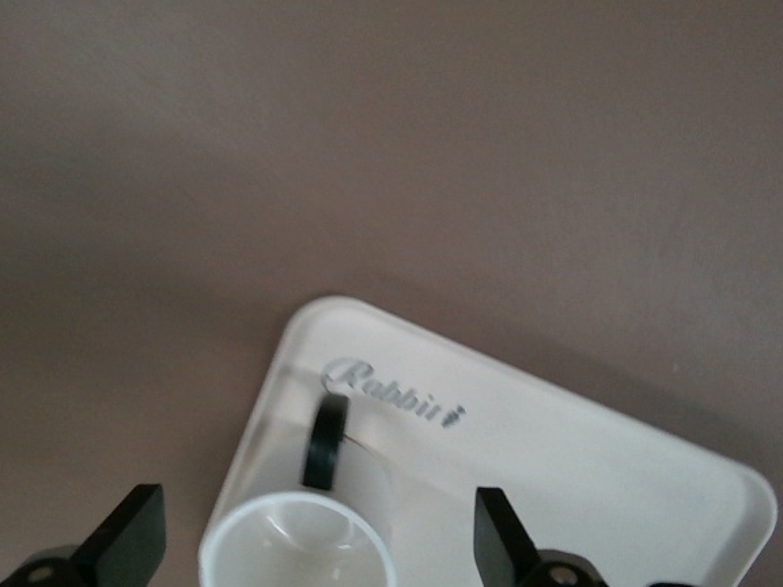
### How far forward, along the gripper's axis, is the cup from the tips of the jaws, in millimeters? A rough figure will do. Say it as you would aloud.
One hundred fifty-four millimetres

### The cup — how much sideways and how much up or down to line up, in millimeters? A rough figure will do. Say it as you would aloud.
Twenty-five millimetres to the left and one hundred five millimetres down

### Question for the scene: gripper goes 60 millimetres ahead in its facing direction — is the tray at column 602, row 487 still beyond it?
Yep

